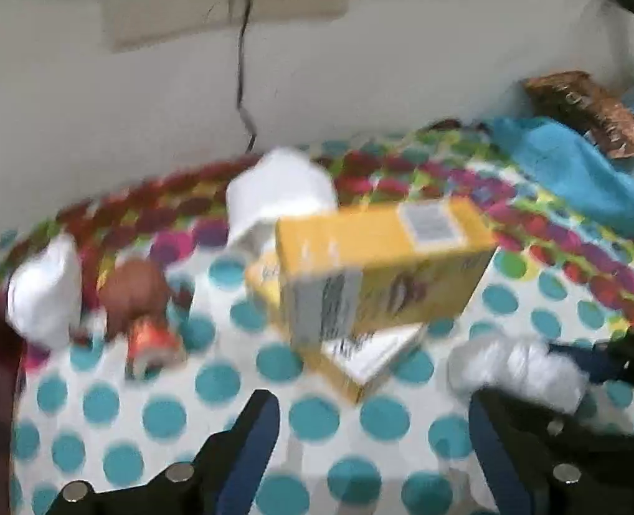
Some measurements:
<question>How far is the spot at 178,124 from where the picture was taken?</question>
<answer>Approx. 27.3 cm</answer>
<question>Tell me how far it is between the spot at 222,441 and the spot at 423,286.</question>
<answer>Approx. 9.7 cm</answer>
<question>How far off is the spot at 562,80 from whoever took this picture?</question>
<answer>Approx. 31.9 cm</answer>
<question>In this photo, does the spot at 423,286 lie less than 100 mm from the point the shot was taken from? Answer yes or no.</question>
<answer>No</answer>
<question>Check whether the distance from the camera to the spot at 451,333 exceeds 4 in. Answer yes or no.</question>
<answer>Yes</answer>
